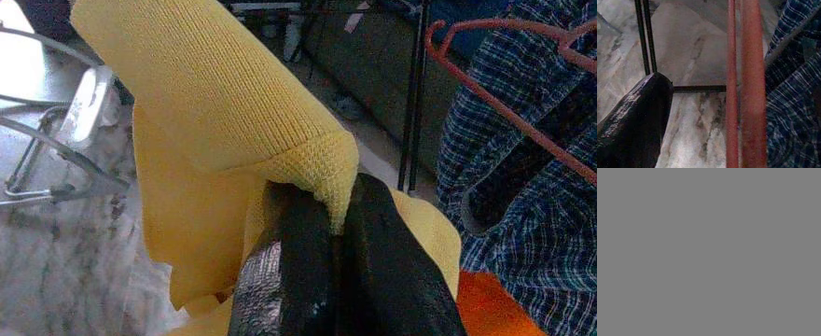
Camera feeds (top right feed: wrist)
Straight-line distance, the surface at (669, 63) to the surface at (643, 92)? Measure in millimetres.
roughly 860 mm
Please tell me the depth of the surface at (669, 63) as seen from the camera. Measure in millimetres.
roughly 923 mm
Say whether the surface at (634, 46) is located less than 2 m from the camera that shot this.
yes
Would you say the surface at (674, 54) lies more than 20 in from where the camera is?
yes
